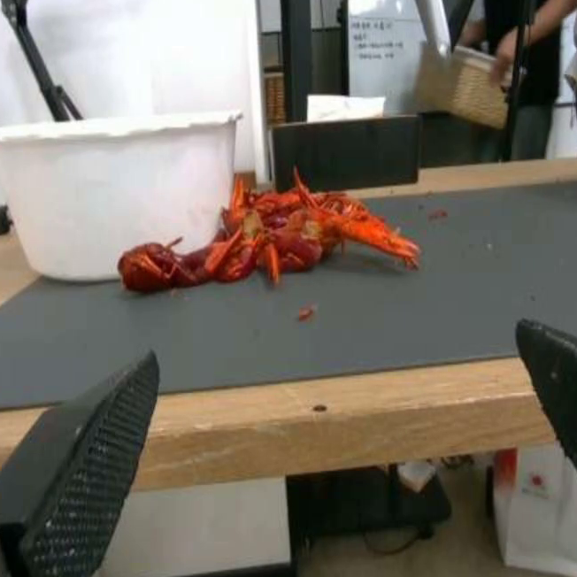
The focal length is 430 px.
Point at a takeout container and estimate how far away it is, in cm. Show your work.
Location: (103, 187)
Edges: (9, 206), (230, 189)
Apparent size = √((230 - 9)² + (206 - 189)²) = 222 px
Physical size ≈ 18.4 cm
Depth = focal length × physical size / apparent size = 430 × 18.4 / 222 = 35.6 cm
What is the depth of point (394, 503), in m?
1.17
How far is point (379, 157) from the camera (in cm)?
66.4
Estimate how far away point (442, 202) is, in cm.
54.8
